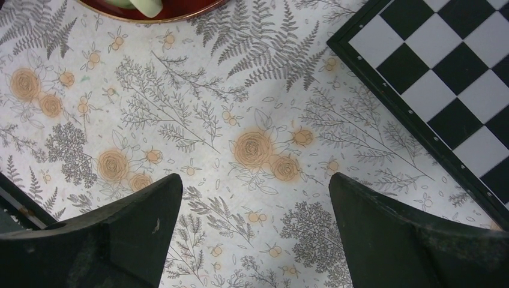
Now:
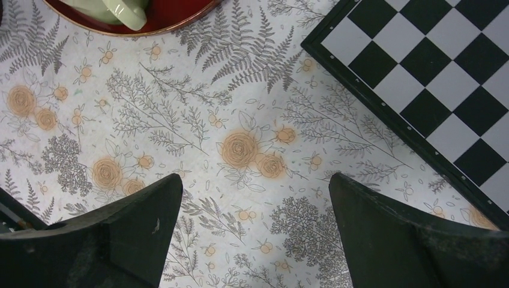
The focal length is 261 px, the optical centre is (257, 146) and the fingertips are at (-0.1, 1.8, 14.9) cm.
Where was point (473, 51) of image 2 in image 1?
out of view
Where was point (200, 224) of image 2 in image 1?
[208, 224]
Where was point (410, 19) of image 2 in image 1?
[448, 21]
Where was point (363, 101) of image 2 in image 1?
[388, 106]
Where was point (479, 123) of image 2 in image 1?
out of view
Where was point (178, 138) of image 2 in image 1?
[189, 134]
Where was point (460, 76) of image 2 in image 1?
[496, 86]
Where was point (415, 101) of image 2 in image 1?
[445, 110]
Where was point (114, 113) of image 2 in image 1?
[123, 104]
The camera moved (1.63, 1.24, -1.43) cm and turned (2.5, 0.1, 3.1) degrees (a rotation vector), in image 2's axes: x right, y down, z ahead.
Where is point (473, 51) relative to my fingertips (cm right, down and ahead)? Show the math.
In image 1: out of view, so can't triangulate
Depth ~ 24.9 cm
Right of the camera ~ 21.0 cm
Down from the camera ~ -9.2 cm
From the fingertips = (right, down, depth) - fingertips = (21.0, -9.2, 24.9) - (-0.1, 1.8, 14.9) = (21.1, -11.0, 10.0) cm
Between the fingers? no
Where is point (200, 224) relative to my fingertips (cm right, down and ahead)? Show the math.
In image 1: (208, 224)
Lens distortion: small
Corrected for the turn = (208, 224) rotated by (-2.5, -0.1, -3.1) degrees = (211, 239)
Parallax in y = 239 - 224 = 15 px
Pixels from centre = 239 - 146 = 93 px
Depth = (focal length * move down - pixels from centre * move ahead) / parallax = (261 * 1.24 - 93 * (-1.43)) / 15 = (323.64 - (-132.99)) / 15 = 456.63 / 15 = 30.4 cm
Right of the camera = (x - centre x) * depth / focal length = (200 - 257) * 30.4 / 261 = -6.6 cm
Down from the camera = (y - centre y) * depth / focal length = (224 - 146) * 30.4 / 261 = 9.1 cm
From the fingertips = (right, down, depth) - fingertips = (-6.6, 9.1, 30.4) - (-0.1, 1.8, 14.9) = (-6.5, 7.3, 15.5) cm
Between the fingers? no
